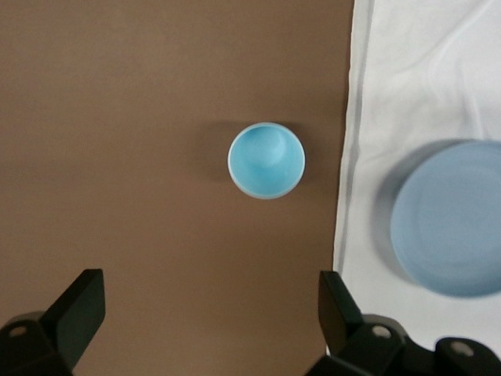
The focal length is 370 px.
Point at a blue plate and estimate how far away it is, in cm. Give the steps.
Position in the image: (462, 211)
Edge pixels: (461, 144), (461, 296)
Apparent span = 296 - 144 = 152 px
Physical span ≈ 19.0 cm
Distance = focal length × physical span / apparent span = 370 × 19.0 / 152 = 46.2 cm
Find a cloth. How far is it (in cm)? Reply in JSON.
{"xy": [442, 41], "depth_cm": 40.9}
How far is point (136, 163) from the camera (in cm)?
45.5
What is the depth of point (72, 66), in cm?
43.5
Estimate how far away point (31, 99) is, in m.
0.445
